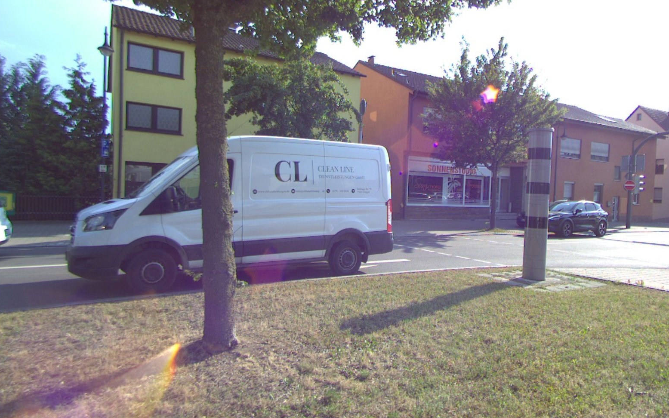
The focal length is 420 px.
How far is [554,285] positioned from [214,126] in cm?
601

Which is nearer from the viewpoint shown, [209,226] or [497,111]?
[209,226]

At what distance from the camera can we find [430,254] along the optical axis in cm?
1066

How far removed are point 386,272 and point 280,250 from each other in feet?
6.18

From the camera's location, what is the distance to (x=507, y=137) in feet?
68.7

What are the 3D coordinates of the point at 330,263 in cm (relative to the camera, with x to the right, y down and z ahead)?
(-8, 111, 903)

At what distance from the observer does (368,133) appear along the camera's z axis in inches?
1025

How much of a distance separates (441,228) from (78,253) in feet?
44.2

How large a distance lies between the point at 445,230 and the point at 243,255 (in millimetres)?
12744

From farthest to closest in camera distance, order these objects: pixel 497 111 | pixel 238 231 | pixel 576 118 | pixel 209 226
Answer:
pixel 576 118
pixel 497 111
pixel 238 231
pixel 209 226

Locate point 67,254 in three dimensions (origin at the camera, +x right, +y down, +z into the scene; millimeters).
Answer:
(-5711, 935, 9515)

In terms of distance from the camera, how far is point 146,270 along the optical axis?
248 inches

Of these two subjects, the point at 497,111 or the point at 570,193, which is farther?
the point at 570,193

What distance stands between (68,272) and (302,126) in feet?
30.3

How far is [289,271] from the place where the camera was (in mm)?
7842

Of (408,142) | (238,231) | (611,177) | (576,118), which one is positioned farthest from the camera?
(611,177)

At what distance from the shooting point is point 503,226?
20.2m

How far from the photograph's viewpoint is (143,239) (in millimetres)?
6242

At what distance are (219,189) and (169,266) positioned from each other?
11.2ft

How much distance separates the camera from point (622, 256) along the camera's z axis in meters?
11.1

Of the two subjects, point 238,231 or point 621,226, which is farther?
point 621,226

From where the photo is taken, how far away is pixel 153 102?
17.2 m

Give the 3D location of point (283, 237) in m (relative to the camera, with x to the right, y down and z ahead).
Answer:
(-0.83, 0.46, 7.11)
